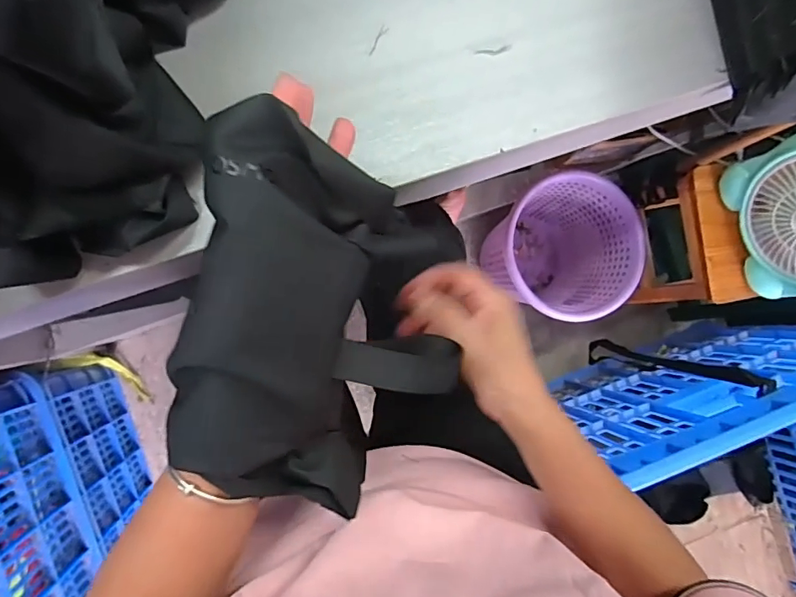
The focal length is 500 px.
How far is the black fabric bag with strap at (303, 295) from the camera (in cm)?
28.4
